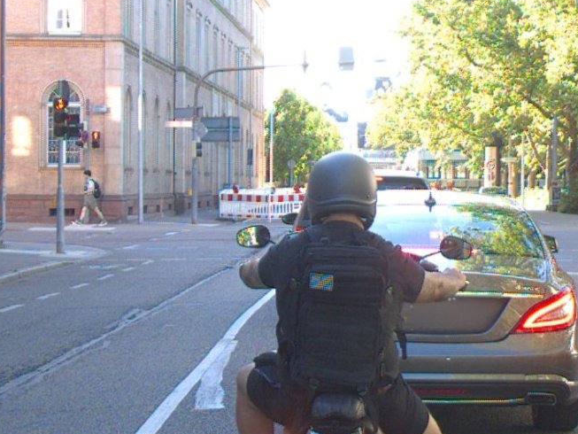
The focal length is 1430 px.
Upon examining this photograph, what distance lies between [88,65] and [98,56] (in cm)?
48

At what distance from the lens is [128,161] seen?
5113 cm

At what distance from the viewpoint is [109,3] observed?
48664 mm

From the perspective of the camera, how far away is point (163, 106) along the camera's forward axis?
57.9 meters

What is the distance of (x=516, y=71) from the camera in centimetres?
6951

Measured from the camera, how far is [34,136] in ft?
161

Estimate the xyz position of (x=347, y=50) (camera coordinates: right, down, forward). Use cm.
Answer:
(211, -577, 5187)

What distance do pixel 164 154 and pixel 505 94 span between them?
21.3 metres

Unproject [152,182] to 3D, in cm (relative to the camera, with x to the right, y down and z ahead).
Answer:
(-518, -129, 5539)

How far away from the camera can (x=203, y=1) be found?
67.7m

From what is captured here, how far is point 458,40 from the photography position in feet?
251

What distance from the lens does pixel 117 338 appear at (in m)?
14.5

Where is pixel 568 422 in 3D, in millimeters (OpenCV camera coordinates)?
(1716, 1208, 8700)

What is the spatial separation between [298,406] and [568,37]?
53.7m

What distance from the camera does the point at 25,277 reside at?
2421cm

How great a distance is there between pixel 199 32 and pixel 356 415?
2478 inches
